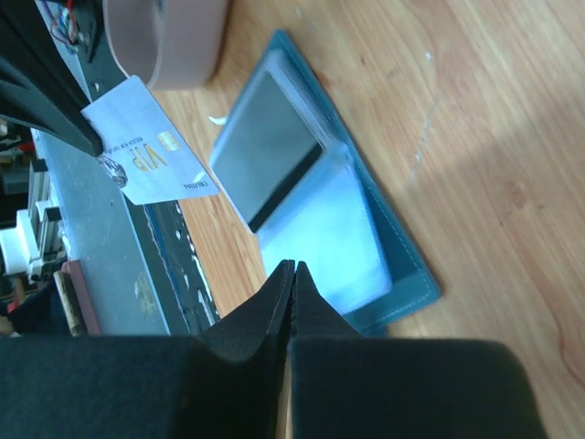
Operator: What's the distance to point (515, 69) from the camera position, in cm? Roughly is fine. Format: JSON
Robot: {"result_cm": 13}
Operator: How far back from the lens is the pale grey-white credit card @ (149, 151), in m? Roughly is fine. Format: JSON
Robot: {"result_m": 0.18}
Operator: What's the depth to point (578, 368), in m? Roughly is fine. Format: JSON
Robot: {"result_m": 0.13}
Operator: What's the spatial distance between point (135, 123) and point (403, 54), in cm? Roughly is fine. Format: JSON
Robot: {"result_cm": 12}
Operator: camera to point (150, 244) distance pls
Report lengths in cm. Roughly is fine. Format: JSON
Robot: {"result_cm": 42}
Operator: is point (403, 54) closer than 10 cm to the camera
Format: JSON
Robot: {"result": false}
